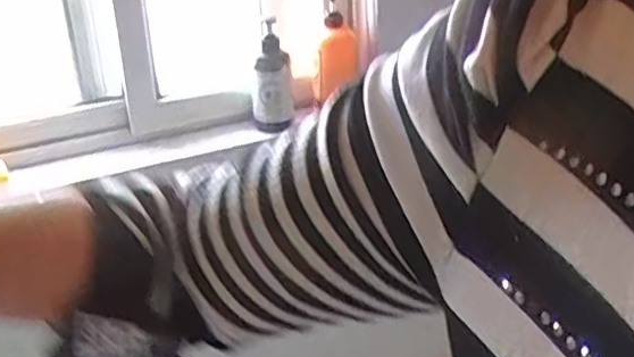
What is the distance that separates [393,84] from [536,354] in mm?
125

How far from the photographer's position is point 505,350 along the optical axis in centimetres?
24.5

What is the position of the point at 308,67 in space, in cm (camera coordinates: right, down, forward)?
(-1.5, -19.8, 129.1)

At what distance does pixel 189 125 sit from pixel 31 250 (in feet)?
2.86

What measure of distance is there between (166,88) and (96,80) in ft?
0.47

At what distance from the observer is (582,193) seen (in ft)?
0.73

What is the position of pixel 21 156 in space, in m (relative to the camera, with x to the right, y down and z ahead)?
(-0.484, -0.036, 1.172)

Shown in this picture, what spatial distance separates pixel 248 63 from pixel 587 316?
1.60 m

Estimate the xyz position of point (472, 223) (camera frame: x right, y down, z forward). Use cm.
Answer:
(5.5, 1.6, 25.9)

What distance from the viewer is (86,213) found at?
0.39 meters

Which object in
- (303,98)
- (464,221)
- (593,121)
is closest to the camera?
(593,121)

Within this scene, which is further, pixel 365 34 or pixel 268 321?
pixel 365 34

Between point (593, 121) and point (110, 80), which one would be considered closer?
point (593, 121)

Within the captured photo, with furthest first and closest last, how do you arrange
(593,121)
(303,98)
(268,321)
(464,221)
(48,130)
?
(303,98), (48,130), (268,321), (464,221), (593,121)

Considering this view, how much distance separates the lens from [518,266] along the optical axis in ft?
0.79

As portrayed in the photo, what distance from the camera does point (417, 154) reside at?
0.923 ft

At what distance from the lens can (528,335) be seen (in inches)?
9.29

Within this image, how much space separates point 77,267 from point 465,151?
0.24 meters

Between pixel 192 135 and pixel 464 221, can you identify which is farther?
pixel 192 135

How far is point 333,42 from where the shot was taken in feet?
4.13

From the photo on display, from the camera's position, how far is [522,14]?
0.772 ft

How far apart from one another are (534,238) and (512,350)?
0.04 meters

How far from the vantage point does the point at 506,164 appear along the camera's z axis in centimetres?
24.6
